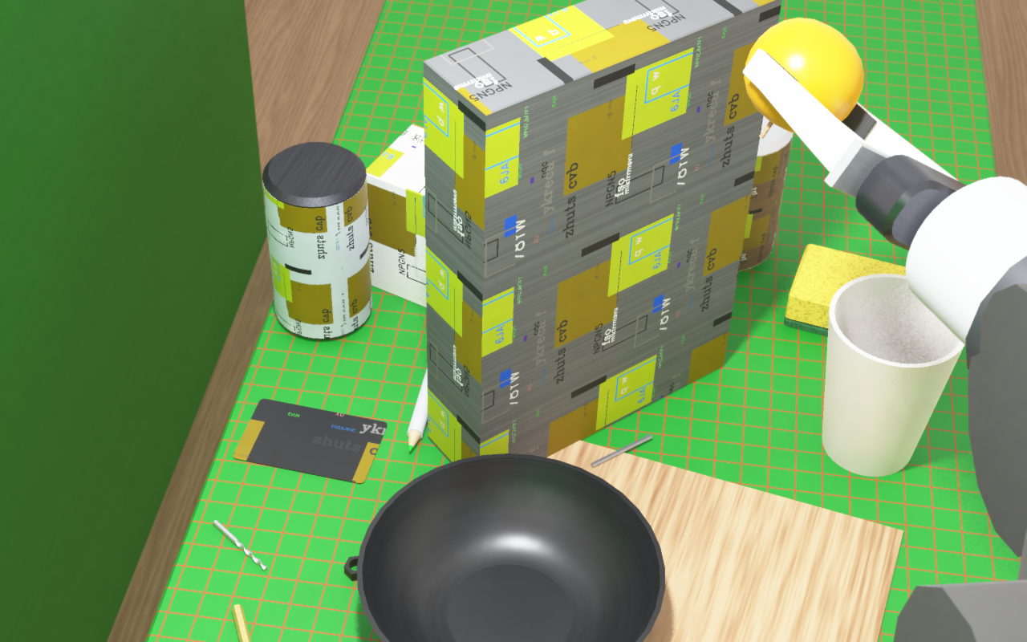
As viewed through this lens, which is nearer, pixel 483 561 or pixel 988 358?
pixel 988 358

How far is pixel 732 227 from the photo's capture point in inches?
39.50

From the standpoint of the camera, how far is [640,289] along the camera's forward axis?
0.982m

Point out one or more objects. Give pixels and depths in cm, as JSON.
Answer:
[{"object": "can", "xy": [318, 239], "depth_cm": 103.8}, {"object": "cup", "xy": [875, 390], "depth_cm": 96.4}]

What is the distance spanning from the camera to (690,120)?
91.5 cm

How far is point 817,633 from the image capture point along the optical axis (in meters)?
0.935

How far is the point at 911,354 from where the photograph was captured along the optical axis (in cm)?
102.5

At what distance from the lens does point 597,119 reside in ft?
2.840

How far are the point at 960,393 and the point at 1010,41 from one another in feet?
5.143

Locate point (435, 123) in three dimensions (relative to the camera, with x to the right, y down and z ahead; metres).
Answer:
(-0.041, -0.104, 0.861)

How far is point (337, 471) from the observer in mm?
1016

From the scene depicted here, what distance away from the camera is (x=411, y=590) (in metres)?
0.935

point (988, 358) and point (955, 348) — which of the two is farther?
point (955, 348)

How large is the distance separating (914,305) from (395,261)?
13.58 inches

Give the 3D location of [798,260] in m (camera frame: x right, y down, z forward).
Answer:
(0.205, -0.043, 1.176)

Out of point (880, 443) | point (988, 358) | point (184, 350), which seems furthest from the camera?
point (184, 350)

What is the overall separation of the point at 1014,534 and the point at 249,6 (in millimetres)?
2050

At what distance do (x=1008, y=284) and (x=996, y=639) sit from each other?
24.2cm
